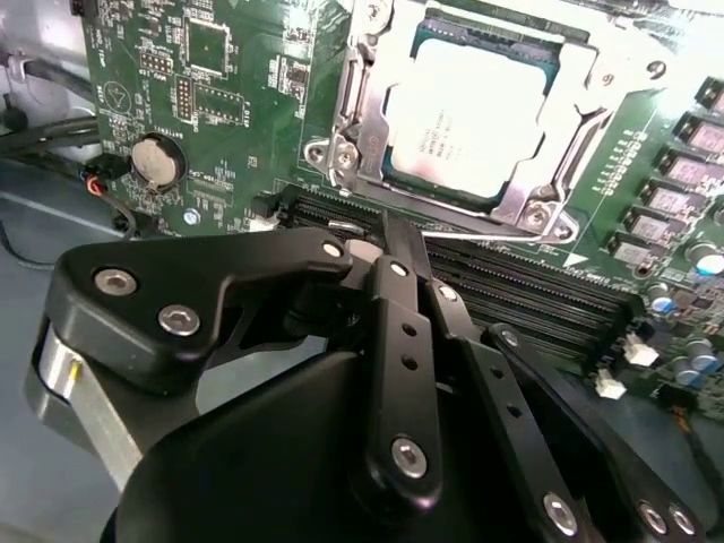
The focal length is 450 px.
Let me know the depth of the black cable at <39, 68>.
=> 19.5 centimeters
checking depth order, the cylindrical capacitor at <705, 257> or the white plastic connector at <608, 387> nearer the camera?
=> The cylindrical capacitor
